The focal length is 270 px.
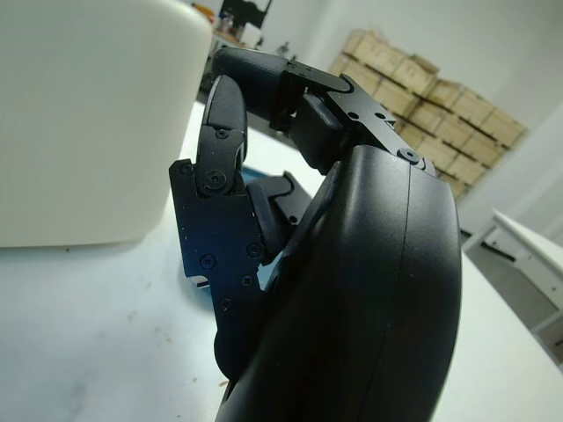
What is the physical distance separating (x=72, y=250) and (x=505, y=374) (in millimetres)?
452

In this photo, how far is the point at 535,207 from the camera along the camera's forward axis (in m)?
2.832

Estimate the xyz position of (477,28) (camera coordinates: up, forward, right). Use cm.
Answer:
(177.3, 256.0, 201.0)

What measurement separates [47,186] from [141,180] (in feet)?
0.175

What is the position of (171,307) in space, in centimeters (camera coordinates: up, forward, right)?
(-7.1, 18.8, -7.2)

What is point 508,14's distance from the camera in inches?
98.69

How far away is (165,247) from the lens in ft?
0.737

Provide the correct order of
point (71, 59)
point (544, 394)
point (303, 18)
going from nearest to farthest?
point (71, 59) < point (544, 394) < point (303, 18)

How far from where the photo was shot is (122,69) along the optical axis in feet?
0.456

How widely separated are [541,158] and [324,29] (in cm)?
256.4

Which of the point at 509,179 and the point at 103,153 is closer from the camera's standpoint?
the point at 103,153

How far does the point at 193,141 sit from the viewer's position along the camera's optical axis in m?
0.389

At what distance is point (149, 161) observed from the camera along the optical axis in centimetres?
18.6

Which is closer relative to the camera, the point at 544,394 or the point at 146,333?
the point at 146,333

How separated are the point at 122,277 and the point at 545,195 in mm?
3969

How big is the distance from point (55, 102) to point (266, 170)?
29.1 cm

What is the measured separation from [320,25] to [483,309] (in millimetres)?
2799

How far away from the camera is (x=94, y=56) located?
5.11 inches

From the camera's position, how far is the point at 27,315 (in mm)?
147

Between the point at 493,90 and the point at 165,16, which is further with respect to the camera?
the point at 493,90

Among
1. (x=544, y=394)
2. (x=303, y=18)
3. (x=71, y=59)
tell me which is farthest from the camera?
(x=303, y=18)

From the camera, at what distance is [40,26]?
113mm

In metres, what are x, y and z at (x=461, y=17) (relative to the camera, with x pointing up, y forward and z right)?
(1.844, 2.507, 1.812)
